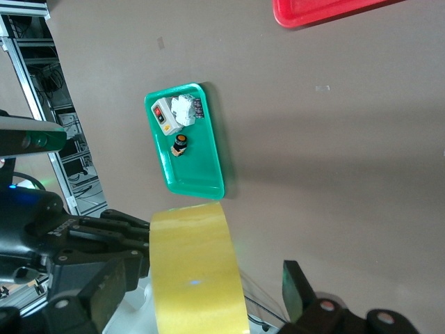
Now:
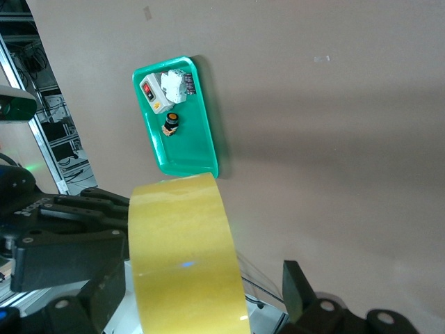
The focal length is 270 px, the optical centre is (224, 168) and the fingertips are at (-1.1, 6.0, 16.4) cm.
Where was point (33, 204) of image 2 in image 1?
[61, 225]
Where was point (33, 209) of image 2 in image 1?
[62, 229]
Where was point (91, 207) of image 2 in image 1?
[111, 229]
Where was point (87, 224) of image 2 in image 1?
[109, 244]
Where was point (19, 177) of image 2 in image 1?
[52, 201]
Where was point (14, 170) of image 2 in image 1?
[48, 195]
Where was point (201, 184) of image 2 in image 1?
[210, 212]
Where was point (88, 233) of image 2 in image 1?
[111, 253]
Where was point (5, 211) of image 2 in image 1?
[41, 231]
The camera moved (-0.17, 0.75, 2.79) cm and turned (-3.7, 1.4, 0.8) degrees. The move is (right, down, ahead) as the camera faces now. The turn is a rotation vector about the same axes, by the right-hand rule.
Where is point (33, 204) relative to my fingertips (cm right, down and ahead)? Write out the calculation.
In image 1: (61, 225)
Lens distortion: small, but the shift is too small to rely on once the turn is undone
Estimated depth ≈ 17.8 cm
Right of the camera ≈ -12.8 cm
Down from the camera ≈ 2.4 cm
From the fingertips = (right, down, depth) - fingertips = (-12.8, 2.4, 17.8) - (-1.1, 6.0, 16.4) = (-11.7, -3.6, 1.4) cm
Would closing now pinch that exact spot? no
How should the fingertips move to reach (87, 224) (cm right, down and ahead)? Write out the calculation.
In image 1: (109, 244)
Lens distortion: small
Without the rotation = (109, 244) rotated by (3.7, -1.4, -0.8) degrees = (104, 228)
Shift in x = 104 - 87 = 17 px
Pixels from centre = 104 - 224 = -120 px
Depth = (focal length · move right - pixels from centre · move ahead) / shift = (270 · (-0.17) - (-120) · 2.79) / 17 = (-45.9 - (-334.8)) / 17 = 288.9 / 17 = 17.0 cm
Right of the camera = (x - centre x) · depth / focal length = (87 - 224) · 17.0 / 270 = -8.6 cm
Down from the camera = (y - centre y) · depth / focal length = (224 - 168) · 17.0 / 270 = 3.5 cm
From the fingertips = (right, down, depth) - fingertips = (-8.6, 3.5, 17.0) - (-1.1, 6.0, 16.4) = (-7.5, -2.5, 0.6) cm
Would closing now pinch that exact spot? no
